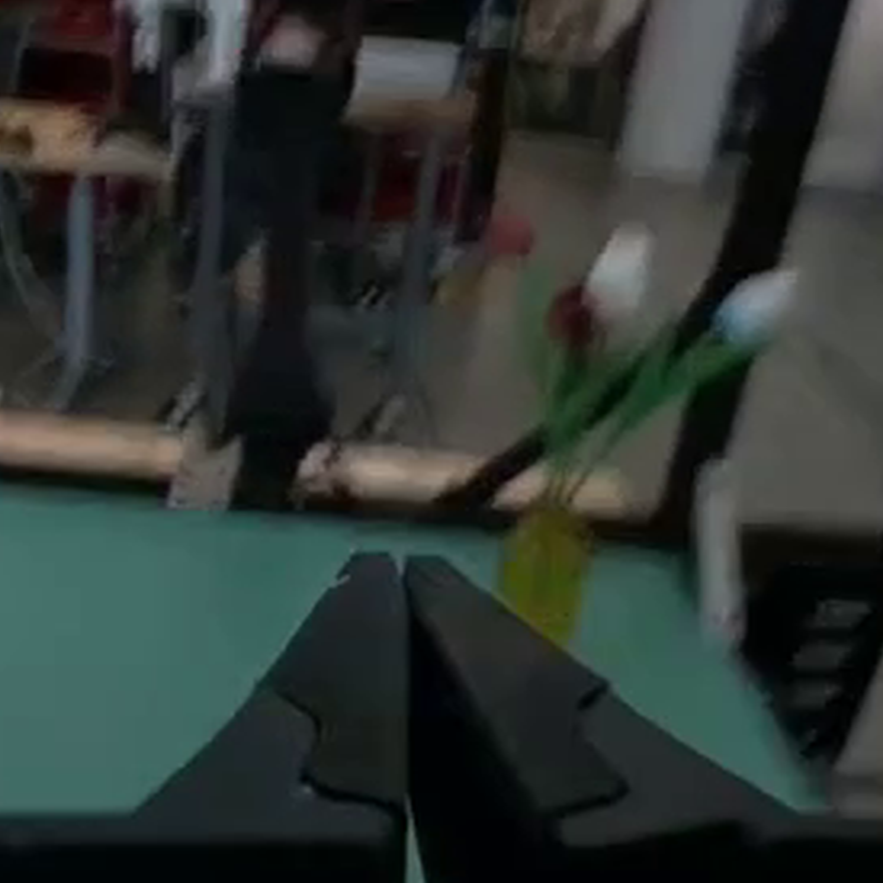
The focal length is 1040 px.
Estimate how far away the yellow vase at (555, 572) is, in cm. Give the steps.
Actual size ≈ 6.2 cm
Endpoints: (501, 563), (586, 578)
Apparent size = √((586 − 501)² + (578 − 563)²) = 86 px
Distance from the camera = focal length × actual size / apparent size = 1040 × 6.2 / 86 = 75.0 cm
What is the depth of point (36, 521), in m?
0.882
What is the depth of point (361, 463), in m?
1.024
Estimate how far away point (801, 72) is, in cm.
75.3
